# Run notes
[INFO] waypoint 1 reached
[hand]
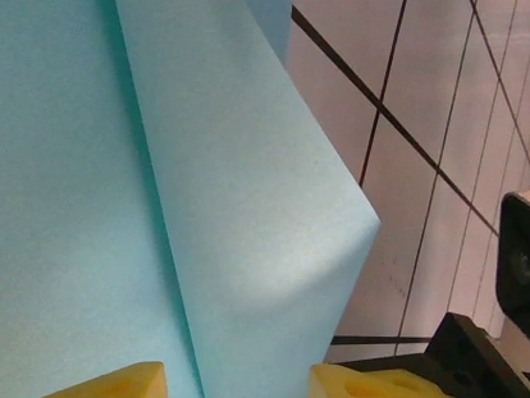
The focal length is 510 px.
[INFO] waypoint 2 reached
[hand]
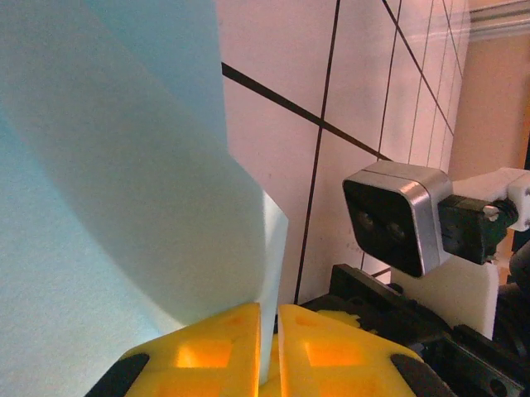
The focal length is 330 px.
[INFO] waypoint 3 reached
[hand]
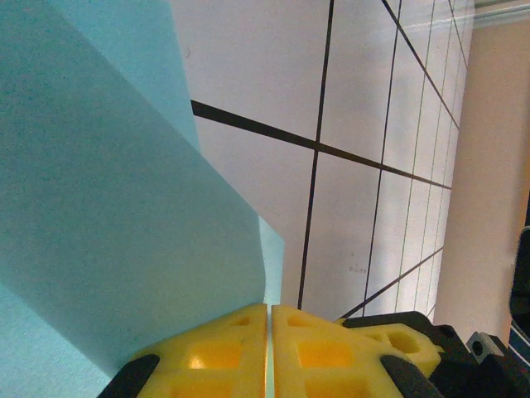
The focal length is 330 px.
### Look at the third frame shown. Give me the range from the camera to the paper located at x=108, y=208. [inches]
2.5 in

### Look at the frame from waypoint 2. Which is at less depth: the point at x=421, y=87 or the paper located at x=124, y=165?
the paper located at x=124, y=165

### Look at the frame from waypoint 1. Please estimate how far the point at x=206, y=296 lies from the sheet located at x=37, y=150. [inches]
2.3 in

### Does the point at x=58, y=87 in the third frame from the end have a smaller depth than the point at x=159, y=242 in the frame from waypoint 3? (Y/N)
N

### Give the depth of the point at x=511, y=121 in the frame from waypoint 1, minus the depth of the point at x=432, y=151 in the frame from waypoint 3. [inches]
3.0 in

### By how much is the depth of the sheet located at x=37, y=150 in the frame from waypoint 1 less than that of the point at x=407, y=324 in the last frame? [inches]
2.0 in

